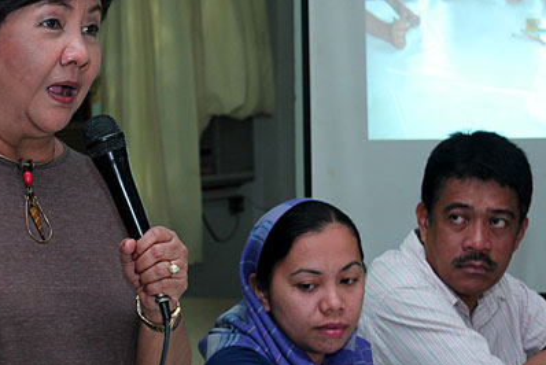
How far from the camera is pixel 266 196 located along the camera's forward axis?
714cm

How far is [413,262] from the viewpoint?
2437mm

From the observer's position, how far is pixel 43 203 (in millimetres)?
1564

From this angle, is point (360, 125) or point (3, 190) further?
point (360, 125)

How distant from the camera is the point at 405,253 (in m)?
2.46

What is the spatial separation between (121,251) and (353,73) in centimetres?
274

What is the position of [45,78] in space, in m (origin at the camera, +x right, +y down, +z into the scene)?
(-0.26, -0.12, 1.48)

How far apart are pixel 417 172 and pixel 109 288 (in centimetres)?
283

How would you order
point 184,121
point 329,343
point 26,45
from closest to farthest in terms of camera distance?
point 26,45, point 329,343, point 184,121

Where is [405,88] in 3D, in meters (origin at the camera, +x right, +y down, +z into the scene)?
(0.44, -0.31, 4.30)

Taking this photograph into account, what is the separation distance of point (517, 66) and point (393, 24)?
1.64ft

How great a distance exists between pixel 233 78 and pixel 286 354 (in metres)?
4.55

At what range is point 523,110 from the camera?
449cm

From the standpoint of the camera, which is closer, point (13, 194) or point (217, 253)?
point (13, 194)

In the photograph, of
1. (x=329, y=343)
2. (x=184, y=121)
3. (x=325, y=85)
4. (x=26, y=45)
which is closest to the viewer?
(x=26, y=45)

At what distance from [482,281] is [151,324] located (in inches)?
38.2

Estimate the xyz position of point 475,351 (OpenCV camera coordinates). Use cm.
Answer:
(36, 30, 233)

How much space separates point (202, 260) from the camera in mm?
6669

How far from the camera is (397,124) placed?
4.29 meters

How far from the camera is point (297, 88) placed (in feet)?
14.1

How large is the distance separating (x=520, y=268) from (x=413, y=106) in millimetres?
700

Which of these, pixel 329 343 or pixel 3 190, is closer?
pixel 3 190

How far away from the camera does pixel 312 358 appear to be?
203 cm
